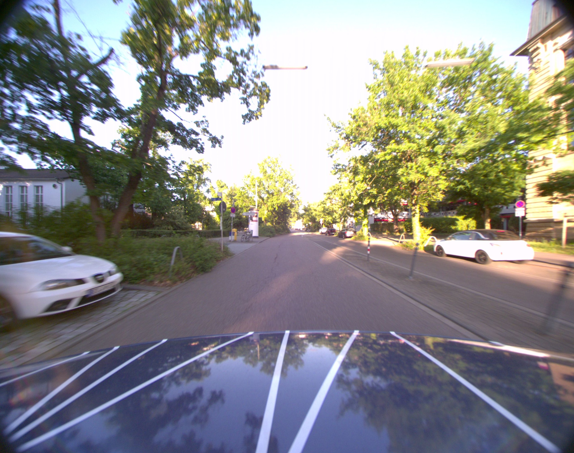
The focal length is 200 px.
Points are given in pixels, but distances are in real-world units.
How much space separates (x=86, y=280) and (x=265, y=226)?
34149 mm

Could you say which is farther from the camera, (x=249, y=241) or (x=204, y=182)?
(x=204, y=182)

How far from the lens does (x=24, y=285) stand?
10.1ft

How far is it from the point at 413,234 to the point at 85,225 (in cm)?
1842

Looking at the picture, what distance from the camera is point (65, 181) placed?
23.3 m

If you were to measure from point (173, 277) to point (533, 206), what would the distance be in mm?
25780

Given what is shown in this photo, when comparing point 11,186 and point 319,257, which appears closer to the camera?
point 319,257

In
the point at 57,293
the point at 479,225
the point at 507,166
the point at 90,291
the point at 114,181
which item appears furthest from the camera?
the point at 479,225

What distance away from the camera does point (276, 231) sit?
46850 millimetres

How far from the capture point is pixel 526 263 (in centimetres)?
818

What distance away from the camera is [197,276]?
271 inches

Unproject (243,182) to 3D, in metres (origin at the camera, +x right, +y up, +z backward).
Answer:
(-8.12, 8.13, -37.98)

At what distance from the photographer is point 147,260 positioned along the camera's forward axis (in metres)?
6.44

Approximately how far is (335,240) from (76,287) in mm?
23108

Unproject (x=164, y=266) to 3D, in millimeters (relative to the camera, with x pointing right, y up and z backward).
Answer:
(-3961, -1278, -6589)

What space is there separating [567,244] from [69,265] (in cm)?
2546

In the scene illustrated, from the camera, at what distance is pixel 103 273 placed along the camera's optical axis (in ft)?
13.6

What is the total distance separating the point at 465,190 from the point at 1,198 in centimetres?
4670

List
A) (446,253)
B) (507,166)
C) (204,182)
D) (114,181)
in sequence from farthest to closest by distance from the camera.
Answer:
(204,182)
(114,181)
(507,166)
(446,253)

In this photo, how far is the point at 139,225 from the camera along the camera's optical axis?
25.6m

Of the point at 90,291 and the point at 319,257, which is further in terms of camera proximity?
the point at 319,257

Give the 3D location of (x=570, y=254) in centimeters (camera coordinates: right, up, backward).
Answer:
(1479, -146, -1060)

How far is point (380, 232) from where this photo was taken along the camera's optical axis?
4021 cm
